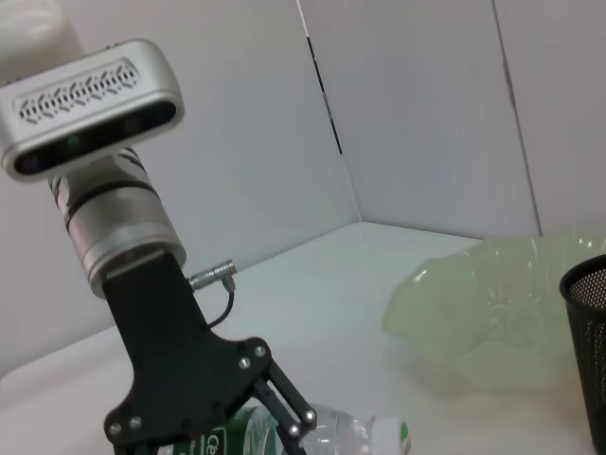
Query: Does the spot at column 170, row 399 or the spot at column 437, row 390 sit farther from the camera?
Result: the spot at column 437, row 390
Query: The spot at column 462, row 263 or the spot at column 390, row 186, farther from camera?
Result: the spot at column 390, row 186
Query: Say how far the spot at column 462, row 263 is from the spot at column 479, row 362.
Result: around 12.6 cm
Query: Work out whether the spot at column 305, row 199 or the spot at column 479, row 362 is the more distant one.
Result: the spot at column 305, row 199
